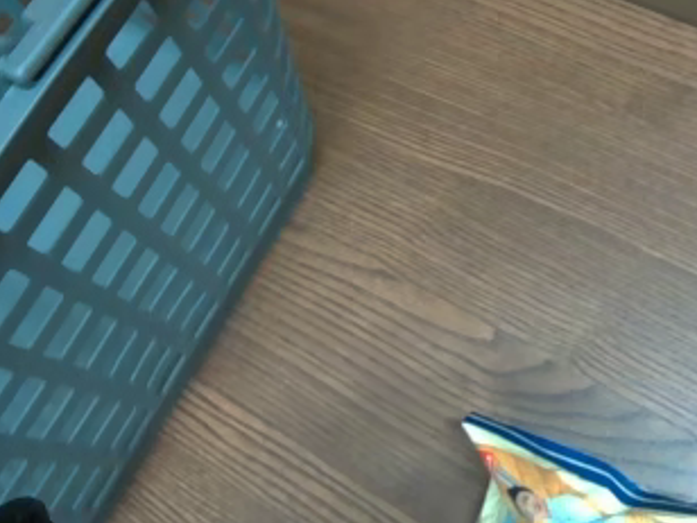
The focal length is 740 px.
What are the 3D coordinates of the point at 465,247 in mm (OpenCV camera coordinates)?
(76, -9, 472)

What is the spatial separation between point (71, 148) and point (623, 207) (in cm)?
32.8

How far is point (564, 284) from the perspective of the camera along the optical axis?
1.471 ft

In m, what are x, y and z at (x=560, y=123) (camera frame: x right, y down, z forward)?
(0.143, -0.093, 0.487)

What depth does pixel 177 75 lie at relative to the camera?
0.316m

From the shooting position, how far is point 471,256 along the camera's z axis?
0.469m

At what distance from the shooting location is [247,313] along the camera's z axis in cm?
49.2

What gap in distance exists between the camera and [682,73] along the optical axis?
478mm

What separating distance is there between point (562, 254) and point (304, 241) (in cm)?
17.1

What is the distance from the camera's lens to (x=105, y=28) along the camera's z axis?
0.825 ft

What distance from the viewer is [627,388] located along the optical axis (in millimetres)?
417

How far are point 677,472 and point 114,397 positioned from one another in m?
0.308

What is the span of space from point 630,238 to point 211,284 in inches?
10.07

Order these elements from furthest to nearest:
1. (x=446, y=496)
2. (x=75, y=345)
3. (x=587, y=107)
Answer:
(x=587, y=107) → (x=446, y=496) → (x=75, y=345)

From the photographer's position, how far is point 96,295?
331mm

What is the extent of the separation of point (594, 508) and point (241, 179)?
24.7 cm

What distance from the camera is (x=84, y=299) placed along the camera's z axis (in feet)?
1.069

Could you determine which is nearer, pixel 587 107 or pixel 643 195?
pixel 643 195

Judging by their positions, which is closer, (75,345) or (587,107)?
(75,345)

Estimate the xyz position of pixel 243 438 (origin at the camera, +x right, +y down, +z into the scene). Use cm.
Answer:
(-6.4, 11.0, 46.4)

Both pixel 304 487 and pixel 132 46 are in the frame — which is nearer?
pixel 132 46

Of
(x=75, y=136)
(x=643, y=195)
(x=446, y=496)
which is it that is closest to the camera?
(x=75, y=136)

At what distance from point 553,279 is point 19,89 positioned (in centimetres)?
32.0
